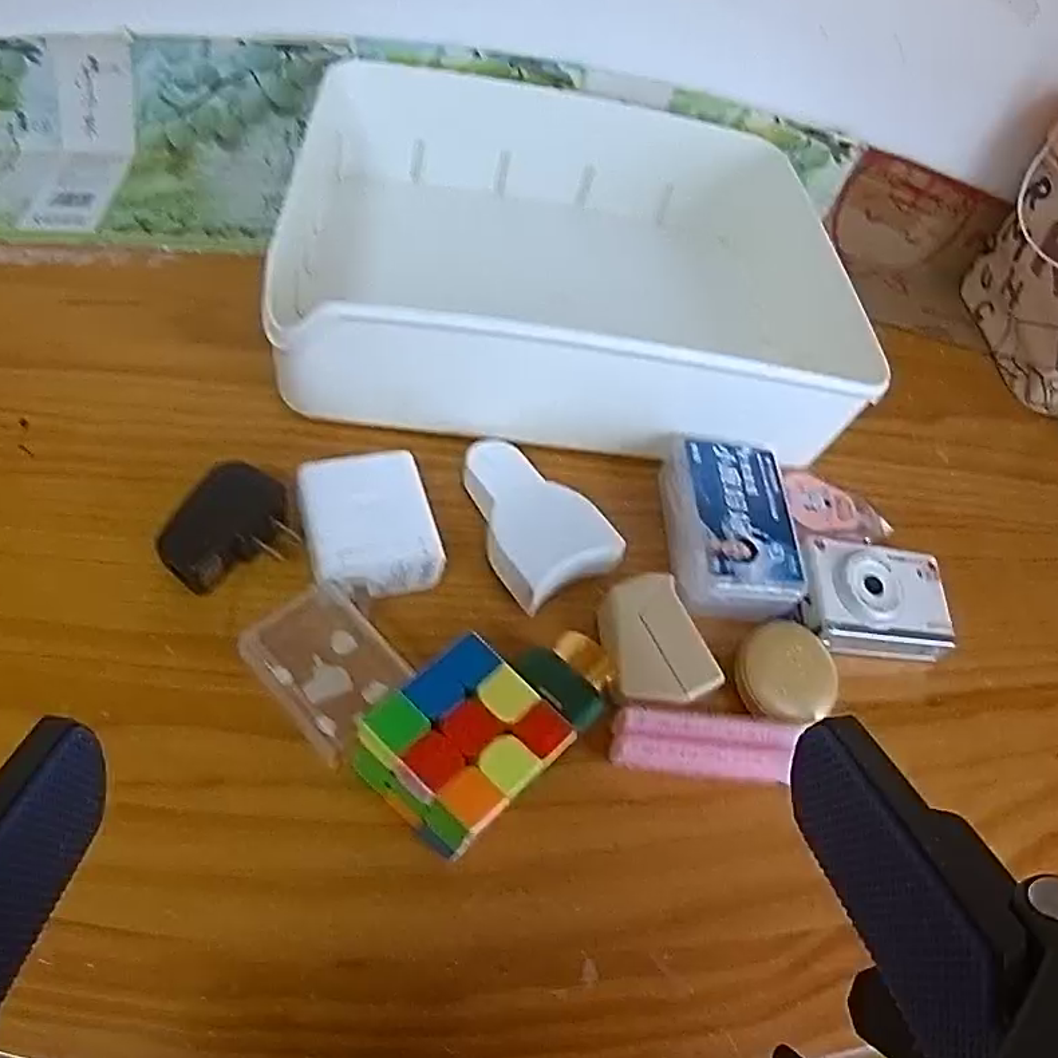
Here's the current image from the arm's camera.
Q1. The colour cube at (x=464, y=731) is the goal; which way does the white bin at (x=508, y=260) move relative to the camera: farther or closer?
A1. closer

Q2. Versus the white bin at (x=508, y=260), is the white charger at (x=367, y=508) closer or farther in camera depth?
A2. closer

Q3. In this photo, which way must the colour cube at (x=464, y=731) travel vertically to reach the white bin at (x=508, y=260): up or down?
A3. up

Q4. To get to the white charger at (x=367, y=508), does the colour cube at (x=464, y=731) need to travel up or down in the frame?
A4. up

